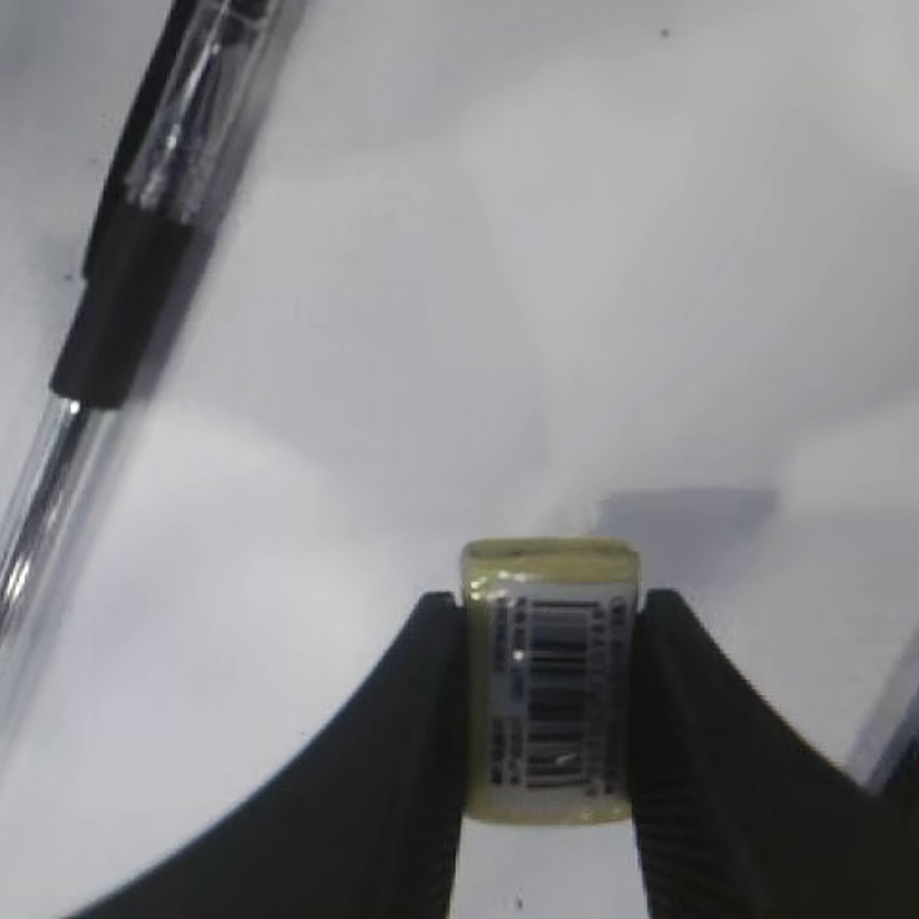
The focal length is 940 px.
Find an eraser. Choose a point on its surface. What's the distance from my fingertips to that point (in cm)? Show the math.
Where the fingertips would meet: pixel (544, 619), depth ≈ 12.1 cm
Eraser: pixel (550, 699), depth ≈ 10.8 cm
Ahead = object depth - fingertip depth = 10.8 - 12.1 = -1.3 cm
Right of the fingertips ≈ 0.1 cm
Down from the fingertips ≈ 0.6 cm
Total distance = √(ahead² + right² + down²) = √((-1.3)² + 0.1² + 0.6²) = 1.4 cm
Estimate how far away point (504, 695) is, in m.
0.108
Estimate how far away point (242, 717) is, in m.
0.152
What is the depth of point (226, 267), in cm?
14.1
